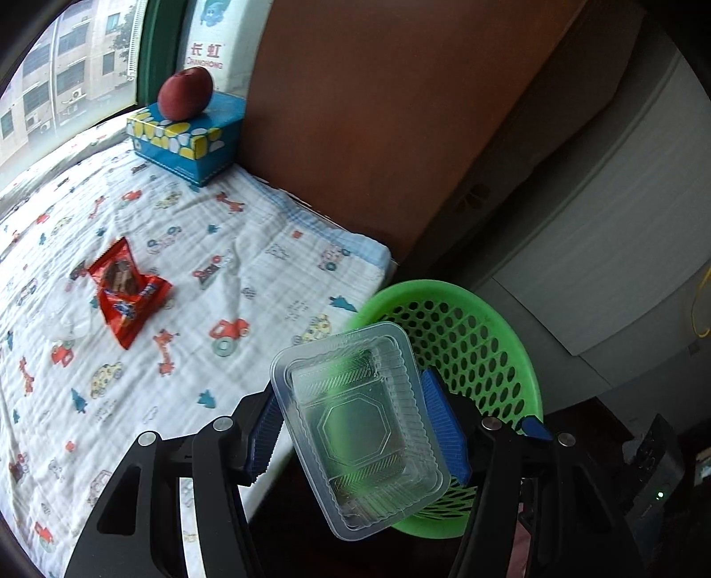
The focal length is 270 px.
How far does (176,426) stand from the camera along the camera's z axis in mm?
186

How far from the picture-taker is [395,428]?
0.117 meters

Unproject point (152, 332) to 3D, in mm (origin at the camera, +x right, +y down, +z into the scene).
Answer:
(-206, 30, 221)

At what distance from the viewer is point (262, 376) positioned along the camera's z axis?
0.236m

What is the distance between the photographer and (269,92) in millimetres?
261

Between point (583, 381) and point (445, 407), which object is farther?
point (583, 381)

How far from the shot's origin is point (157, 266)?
25.7 cm

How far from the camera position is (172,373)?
20.9cm

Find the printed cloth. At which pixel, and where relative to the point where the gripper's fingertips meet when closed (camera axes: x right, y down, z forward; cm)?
(200,365), offset (-14.4, 2.4, 9.2)

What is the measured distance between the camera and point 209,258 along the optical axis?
0.285m

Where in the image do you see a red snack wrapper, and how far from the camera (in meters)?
(125,289), 0.212 meters

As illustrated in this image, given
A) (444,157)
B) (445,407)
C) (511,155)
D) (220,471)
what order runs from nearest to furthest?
(220,471) < (445,407) < (444,157) < (511,155)

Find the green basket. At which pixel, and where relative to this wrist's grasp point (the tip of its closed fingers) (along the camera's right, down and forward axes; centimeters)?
[427,287], offset (7.9, -5.1, 16.3)

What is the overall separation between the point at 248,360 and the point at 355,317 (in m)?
0.108

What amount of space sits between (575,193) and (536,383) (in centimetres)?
35.8

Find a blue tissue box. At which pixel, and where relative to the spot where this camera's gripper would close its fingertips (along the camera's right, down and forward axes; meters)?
[191, 142], offset (-0.212, -0.242, 0.133)

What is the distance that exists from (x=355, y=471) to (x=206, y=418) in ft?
0.533

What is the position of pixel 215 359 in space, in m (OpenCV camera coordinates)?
(-0.131, 0.054, 0.230)

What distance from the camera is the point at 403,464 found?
4.37 inches

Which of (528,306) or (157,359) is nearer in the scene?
(157,359)

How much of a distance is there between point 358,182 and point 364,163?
1.11 inches

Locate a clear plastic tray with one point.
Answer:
(360, 427)

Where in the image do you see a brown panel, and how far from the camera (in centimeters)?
(378, 134), 25.8 centimeters
